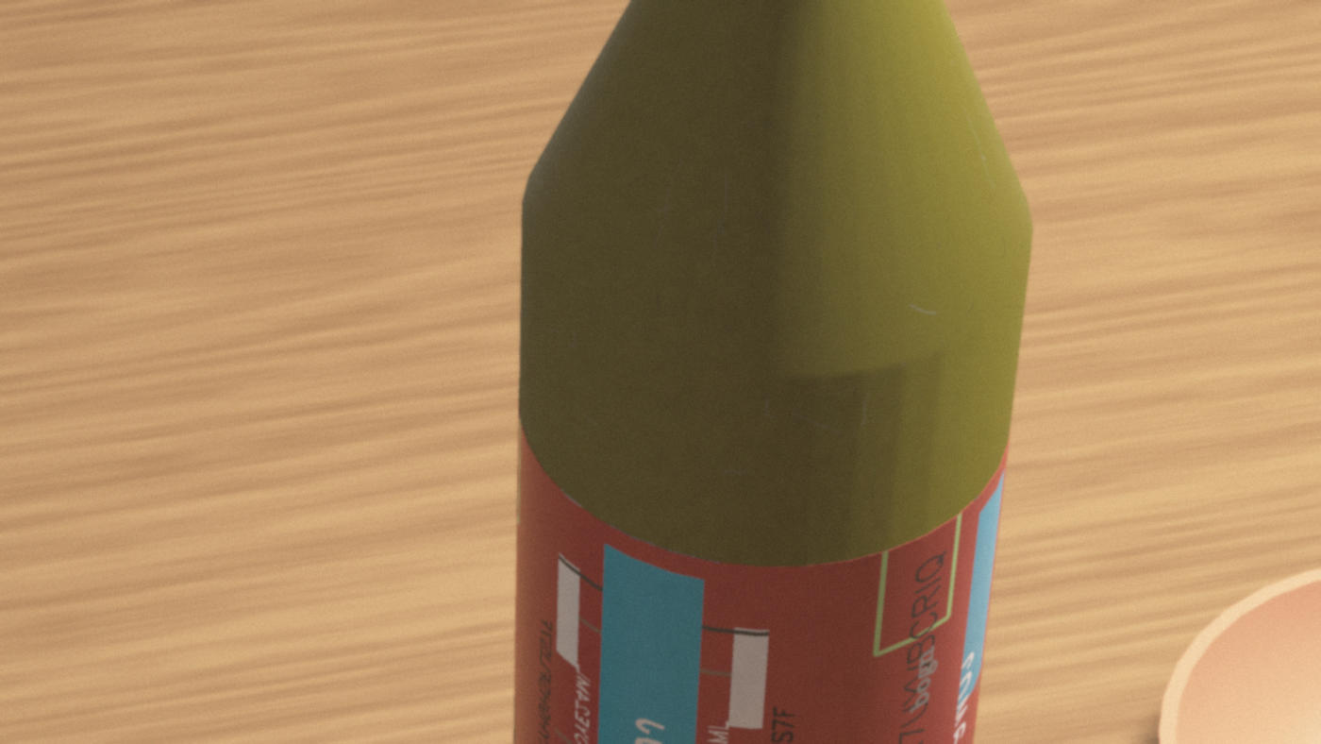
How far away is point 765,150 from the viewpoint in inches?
20.91

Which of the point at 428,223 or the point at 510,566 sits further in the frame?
the point at 428,223

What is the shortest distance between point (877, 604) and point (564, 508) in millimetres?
49

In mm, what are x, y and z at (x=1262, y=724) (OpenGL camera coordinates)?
(116, -68, -740)

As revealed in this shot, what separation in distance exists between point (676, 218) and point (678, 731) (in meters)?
0.090

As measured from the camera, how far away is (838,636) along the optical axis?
573 mm

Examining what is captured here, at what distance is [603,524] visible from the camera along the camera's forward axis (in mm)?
569

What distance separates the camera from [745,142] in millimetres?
531

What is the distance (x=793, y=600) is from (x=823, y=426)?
0.109ft

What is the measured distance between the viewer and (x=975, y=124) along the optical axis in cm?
54.9

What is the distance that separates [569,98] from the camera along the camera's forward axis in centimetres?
91.6

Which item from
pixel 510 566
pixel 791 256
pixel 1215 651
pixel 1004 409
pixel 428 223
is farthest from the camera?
pixel 428 223

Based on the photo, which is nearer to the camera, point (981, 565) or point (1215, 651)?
point (981, 565)

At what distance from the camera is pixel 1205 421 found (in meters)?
0.829

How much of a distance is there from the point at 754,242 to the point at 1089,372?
0.317 m

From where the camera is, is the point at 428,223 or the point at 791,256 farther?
the point at 428,223

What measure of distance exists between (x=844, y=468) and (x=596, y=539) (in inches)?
1.67

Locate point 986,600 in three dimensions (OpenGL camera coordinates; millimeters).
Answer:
(51, -36, -601)

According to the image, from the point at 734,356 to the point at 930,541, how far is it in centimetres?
5.1

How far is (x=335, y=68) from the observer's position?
0.922 metres

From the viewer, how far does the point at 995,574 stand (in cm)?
78.8

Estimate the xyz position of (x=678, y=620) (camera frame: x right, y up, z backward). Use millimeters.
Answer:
(3, -37, -572)

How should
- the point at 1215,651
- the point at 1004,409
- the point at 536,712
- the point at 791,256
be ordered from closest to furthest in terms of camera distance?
the point at 791,256 < the point at 1004,409 < the point at 536,712 < the point at 1215,651
